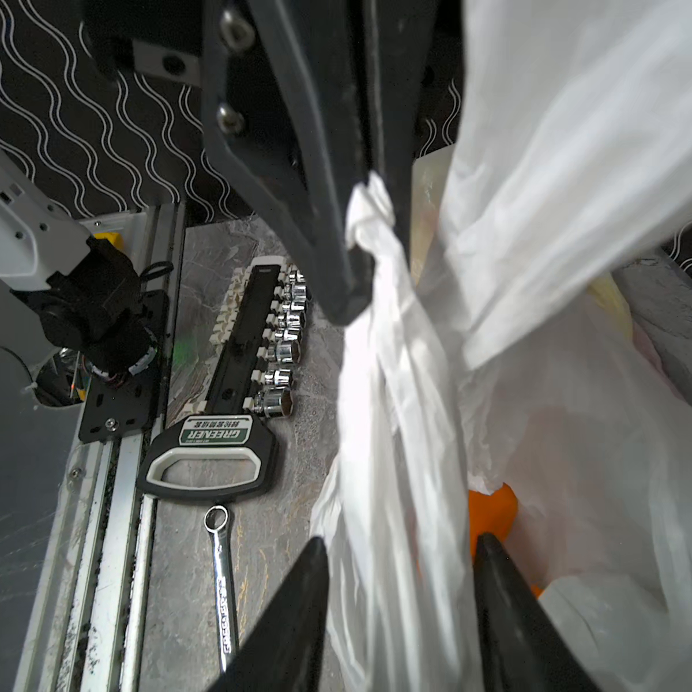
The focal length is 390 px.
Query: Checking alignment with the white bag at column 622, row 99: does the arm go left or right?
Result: right
